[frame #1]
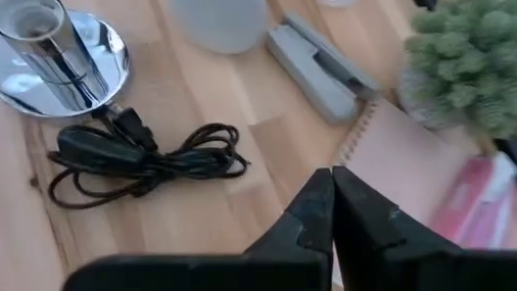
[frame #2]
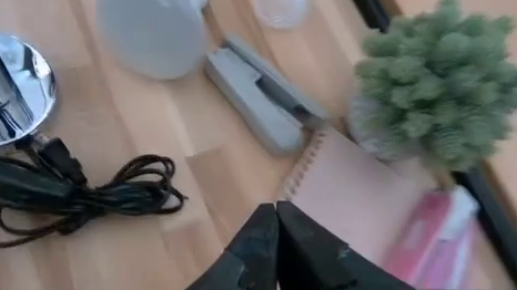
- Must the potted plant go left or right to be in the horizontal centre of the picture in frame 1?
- Left
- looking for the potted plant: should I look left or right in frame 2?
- Right
